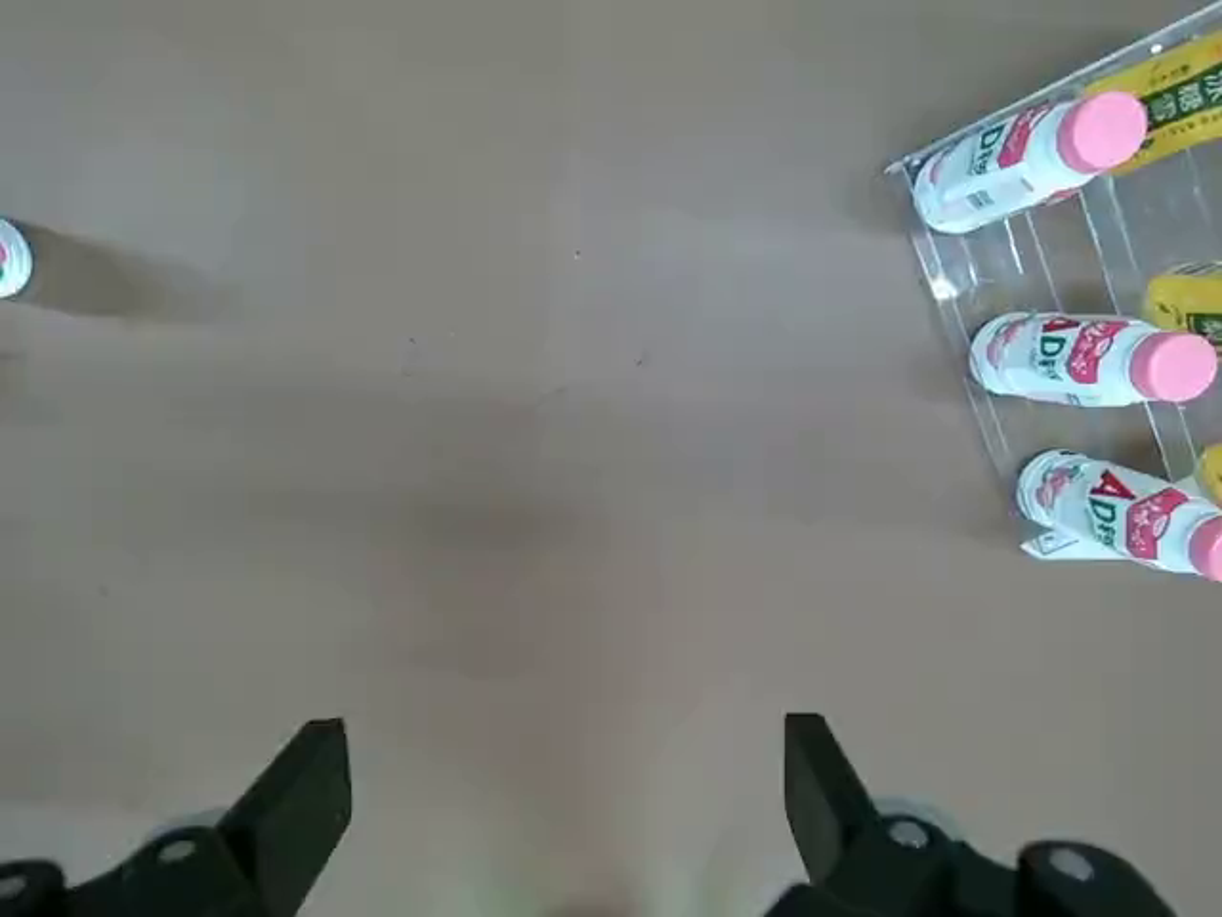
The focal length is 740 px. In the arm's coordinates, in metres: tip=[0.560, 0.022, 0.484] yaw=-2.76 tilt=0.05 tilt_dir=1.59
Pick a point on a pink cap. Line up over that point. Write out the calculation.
Pink cap: pixel (1100, 132)
Where the gripper would land: (615, 433)
Gap right in the image ≈ 0.270 m
Gap up in the image ≈ 0.188 m
Image right, in the arm's axes = (cos(yaw), sin(yaw)) = (cos(-2.76), sin(-2.76)) = (-0.928, -0.372)
Image up, in the arm's axes = (-sin(yaw), cos(yaw)) = (0.372, -0.928)
Move = gap right · image right + gap up · image up = 0.270 · (-0.928, -0.372) + 0.188 · (0.372, -0.928) = (-0.181, -0.275) m
Goal = tip + move = (0.560, 0.022) + (-0.181, -0.275) = (0.379, -0.253) m
Distance to move = √((-0.181)² + (-0.275)²) = 0.329 m
Lined up before the move (within 0.02 m)? 0.329 ≥ 0.02, so no
